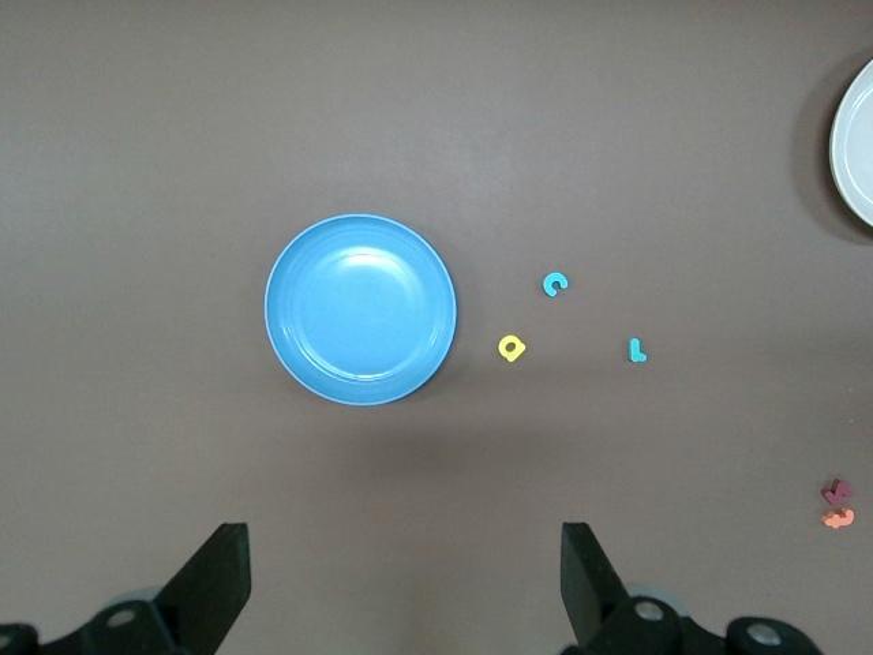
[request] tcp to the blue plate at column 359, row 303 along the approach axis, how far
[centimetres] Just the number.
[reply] 40.1
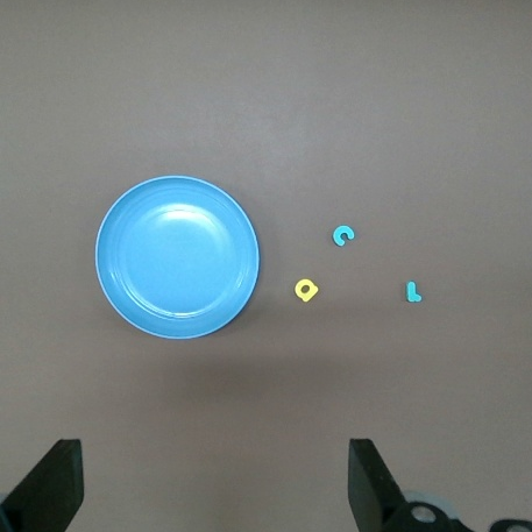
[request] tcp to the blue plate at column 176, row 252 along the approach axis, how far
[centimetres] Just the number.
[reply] 40.1
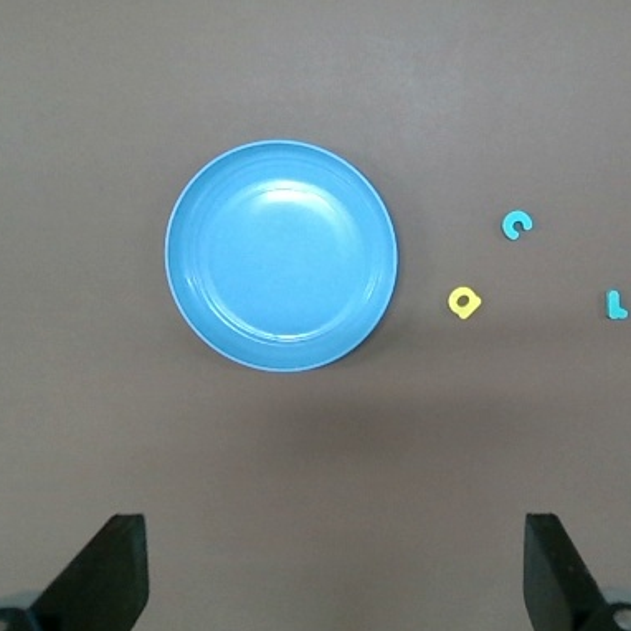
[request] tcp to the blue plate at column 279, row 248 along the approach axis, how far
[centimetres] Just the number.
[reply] 40.1
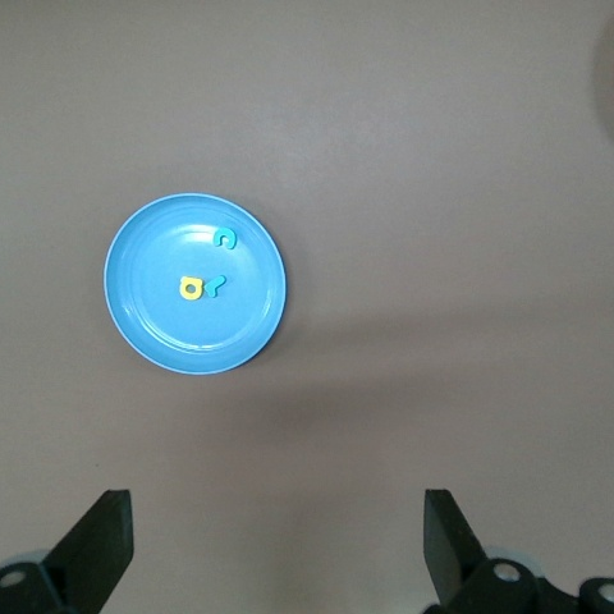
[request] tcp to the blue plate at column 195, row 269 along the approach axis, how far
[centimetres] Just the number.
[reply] 39.3
